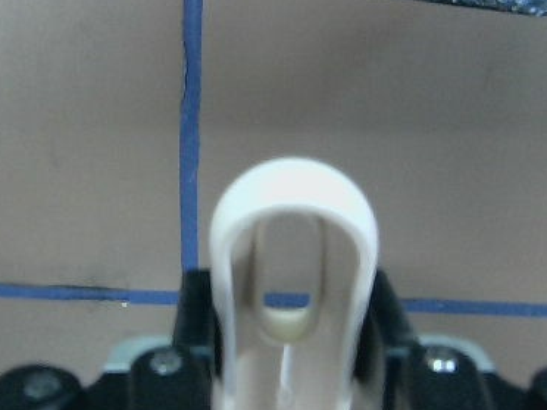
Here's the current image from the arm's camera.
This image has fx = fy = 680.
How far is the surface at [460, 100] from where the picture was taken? 34.9 cm
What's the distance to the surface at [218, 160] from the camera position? 36.0 cm
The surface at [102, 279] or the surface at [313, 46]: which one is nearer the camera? The surface at [313, 46]
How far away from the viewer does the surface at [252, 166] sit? 36.3 cm
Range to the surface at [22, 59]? 33.7 cm
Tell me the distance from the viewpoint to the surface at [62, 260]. 38.2 cm
